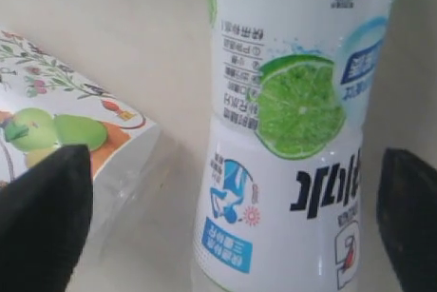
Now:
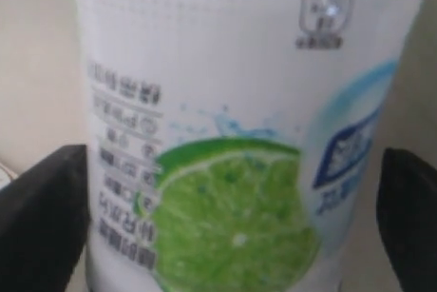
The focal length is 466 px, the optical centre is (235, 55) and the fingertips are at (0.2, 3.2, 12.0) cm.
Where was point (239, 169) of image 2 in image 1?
[303, 71]
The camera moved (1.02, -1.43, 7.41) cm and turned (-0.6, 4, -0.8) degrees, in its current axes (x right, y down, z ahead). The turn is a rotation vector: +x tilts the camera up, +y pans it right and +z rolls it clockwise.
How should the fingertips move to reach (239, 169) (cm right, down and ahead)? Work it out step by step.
In image 1: (303, 71)
Lens distortion: small
With the camera's turn undone = (303, 71) rotated by (0.6, -4, 0.8) degrees = (270, 67)
Disparity in y = 67 − 169 = -102 px
Pixels from centre = 67 − 55 = 12 px
Depth = (focal length × move down − pixels from centre × move ahead) / disparity = (466 × (-1.43) − 12 × 7.41) / (-102) = (-666.38 − 88.92) / (-102) = -755.3 / (-102) = 7.4 cm
Right of the camera = (x − centre x) × depth / focal length = (239 − 235) × 7.4 / 466 = 0.1 cm
Down from the camera = (y − centre y) × depth / focal length = (169 − 55) × 7.4 / 466 = 1.8 cm
Offset = (right, down, depth) − fingertips = (0.1, 1.8, 7.4) − (0.2, 3.2, 12.0) = (-0.1, -1.4, -4.6) cm
If I closed now, would that point be between the fingertips? no
